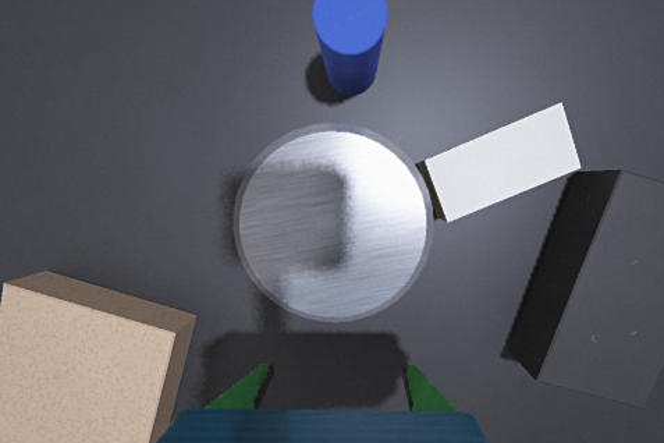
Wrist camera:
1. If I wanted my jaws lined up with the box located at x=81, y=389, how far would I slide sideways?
124 millimetres left
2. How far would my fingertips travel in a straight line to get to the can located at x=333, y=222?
73 millimetres
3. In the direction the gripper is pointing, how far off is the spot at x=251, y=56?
21 millimetres
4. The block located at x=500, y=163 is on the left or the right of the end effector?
right
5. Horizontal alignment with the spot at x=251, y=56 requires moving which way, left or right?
left
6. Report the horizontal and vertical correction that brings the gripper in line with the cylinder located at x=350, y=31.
7 millimetres right, then 135 millimetres up
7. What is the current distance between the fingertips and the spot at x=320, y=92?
133 millimetres
